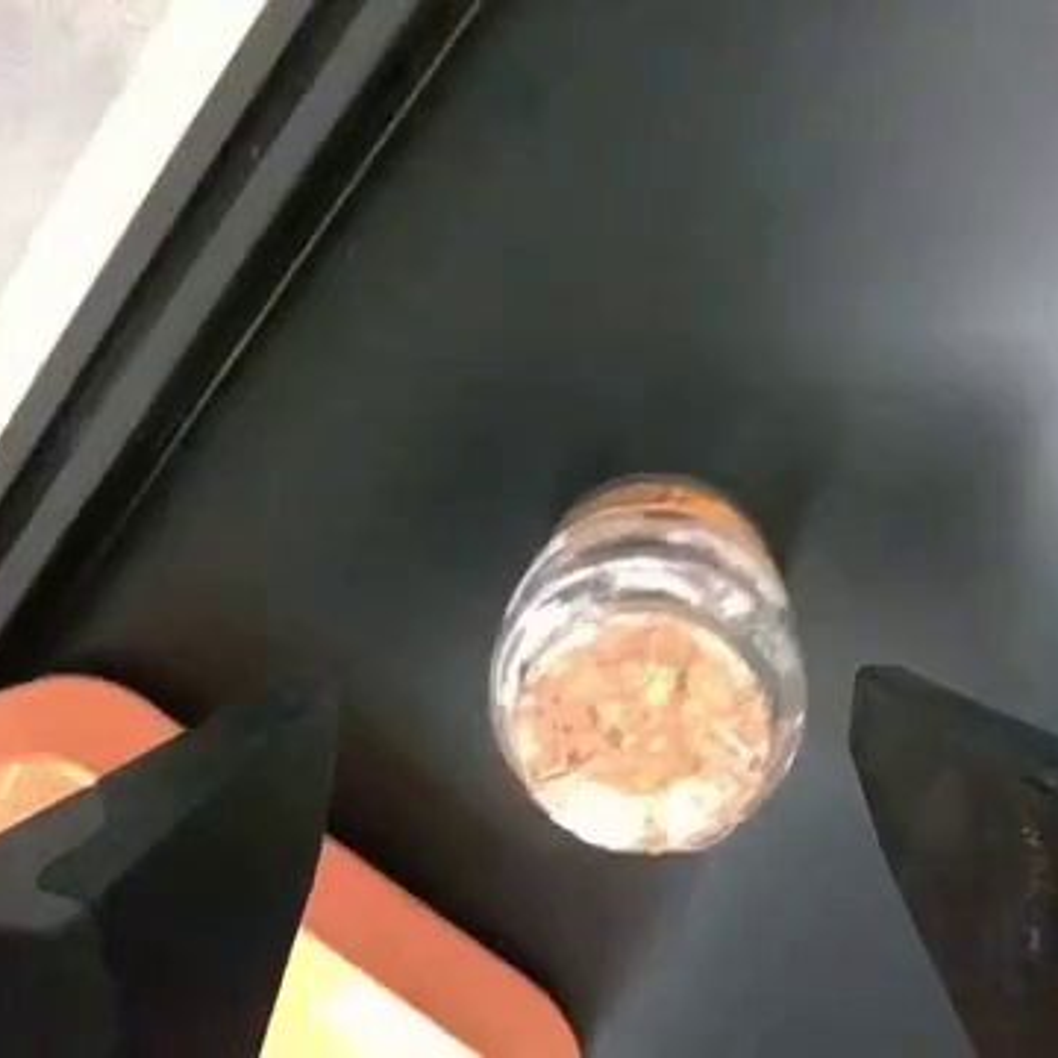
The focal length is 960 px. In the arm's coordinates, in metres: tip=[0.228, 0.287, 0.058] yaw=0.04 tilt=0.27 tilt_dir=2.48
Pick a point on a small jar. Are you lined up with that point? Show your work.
Small jar: pixel (650, 662)
Where the gripper would land: (599, 704)
Gap right in the image: about 0.006 m
Gap up in the image: about 0.006 m
Image right, in the arm's axes = (cos(yaw), sin(yaw)) = (cos(0.04), sin(0.04)) = (0.999, 0.040)
Image up, in the arm's axes = (-sin(yaw), cos(yaw)) = (-0.040, 0.999)
Move = gap right * image right + gap up * image up = 0.006 * (0.999, 0.040) + 0.006 * (-0.040, 0.999) = (0.006, 0.006) m
Goal = tip + move = (0.228, 0.287) + (0.006, 0.006) = (0.234, 0.293) m
Distance to move = sqrt(0.006^2 + 0.006^2) = 0.008 m
Lined up (within 0.02 m)? 0.008 < 0.02, so yes
